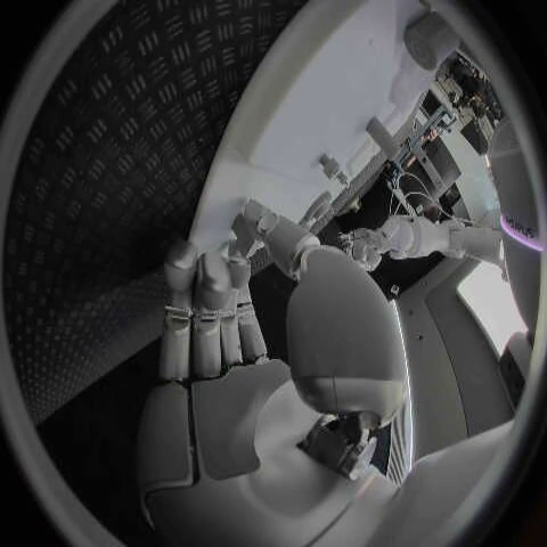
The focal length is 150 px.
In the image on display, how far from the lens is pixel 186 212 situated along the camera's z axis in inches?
3.31

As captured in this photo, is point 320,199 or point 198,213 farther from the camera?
point 320,199

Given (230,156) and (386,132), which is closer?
(230,156)

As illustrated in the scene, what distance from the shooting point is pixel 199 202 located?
0.084m

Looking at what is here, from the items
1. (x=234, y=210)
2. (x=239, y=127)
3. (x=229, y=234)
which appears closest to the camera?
(x=239, y=127)

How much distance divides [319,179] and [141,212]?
0.156 meters

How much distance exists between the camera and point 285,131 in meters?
0.061

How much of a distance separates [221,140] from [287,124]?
0.032m

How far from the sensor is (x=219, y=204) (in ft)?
0.307

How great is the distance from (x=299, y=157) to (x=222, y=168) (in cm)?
4.9

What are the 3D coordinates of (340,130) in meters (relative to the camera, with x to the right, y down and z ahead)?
(0.054, -0.087, 0.090)

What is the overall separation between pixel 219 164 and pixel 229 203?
32 mm

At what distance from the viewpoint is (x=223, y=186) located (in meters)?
0.084

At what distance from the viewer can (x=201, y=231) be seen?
10.1 centimetres

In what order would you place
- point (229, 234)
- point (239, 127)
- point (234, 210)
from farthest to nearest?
1. point (229, 234)
2. point (234, 210)
3. point (239, 127)

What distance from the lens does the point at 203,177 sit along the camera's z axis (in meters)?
0.074

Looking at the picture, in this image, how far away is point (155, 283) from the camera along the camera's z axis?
0.350ft

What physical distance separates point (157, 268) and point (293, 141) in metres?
0.113

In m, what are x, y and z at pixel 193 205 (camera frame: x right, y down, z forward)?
(-0.047, -0.033, 0.085)

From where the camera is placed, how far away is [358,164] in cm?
22.6

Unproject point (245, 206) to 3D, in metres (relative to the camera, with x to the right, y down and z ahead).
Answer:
(-0.018, -0.041, 0.114)

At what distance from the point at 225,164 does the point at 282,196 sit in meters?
0.089

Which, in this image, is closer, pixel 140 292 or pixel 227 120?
pixel 227 120
